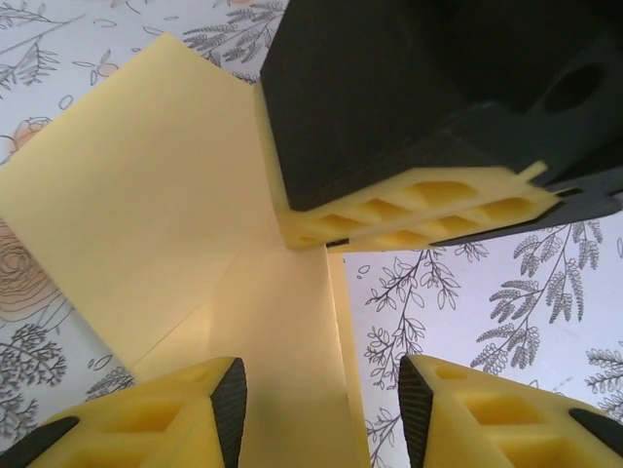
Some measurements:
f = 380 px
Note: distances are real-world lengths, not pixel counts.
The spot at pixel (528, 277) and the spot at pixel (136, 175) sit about 16.6 cm from each other.
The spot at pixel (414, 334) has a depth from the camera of 14.3 cm.
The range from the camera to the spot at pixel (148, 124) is 15.5 cm.
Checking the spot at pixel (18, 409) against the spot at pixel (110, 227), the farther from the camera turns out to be the spot at pixel (110, 227).
